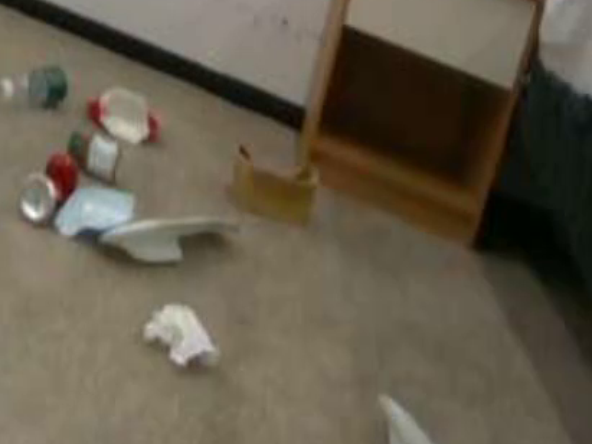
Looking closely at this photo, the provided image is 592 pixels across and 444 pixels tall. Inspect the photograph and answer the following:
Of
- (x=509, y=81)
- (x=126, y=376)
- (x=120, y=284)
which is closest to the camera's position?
(x=126, y=376)

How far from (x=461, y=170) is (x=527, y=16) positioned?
0.339 m

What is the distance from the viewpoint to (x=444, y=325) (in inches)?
49.76

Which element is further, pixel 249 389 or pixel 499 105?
pixel 499 105

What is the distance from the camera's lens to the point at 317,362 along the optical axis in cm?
101.4

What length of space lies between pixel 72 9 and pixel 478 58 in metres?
1.047

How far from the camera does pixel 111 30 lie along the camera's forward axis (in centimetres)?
183.4

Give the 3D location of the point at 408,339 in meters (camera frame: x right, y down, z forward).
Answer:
(0.172, 0.136, 1.174)

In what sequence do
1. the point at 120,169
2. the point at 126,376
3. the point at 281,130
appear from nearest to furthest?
the point at 126,376 → the point at 120,169 → the point at 281,130

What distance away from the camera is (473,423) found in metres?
1.049

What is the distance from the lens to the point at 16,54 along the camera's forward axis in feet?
5.118

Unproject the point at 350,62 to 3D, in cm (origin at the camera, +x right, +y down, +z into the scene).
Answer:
(13.6, -30.8, 181.2)

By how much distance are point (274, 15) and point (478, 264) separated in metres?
0.692

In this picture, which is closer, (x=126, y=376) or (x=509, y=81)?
(x=126, y=376)

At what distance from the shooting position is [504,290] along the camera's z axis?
149.7cm

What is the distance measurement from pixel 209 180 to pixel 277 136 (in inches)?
16.83

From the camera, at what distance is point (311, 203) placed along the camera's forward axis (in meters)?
1.374

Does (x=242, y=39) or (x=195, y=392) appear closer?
(x=195, y=392)

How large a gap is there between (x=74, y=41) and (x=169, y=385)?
45.94 inches

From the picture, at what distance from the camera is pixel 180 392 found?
2.753 feet

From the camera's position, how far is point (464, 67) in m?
1.539

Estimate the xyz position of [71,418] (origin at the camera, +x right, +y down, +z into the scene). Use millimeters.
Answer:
(-237, 155, 730)

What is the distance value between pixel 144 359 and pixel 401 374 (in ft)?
1.313
